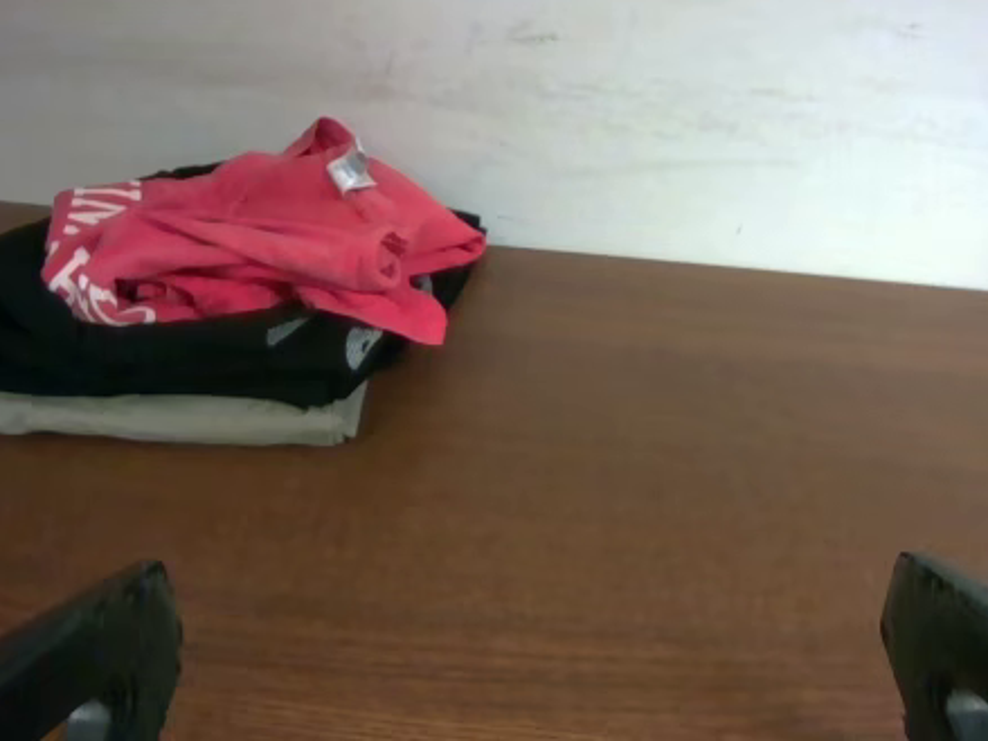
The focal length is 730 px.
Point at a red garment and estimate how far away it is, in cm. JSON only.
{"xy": [232, 242], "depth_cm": 39.9}
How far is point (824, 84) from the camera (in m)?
0.56
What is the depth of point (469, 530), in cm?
34.3
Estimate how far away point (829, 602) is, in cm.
32.1
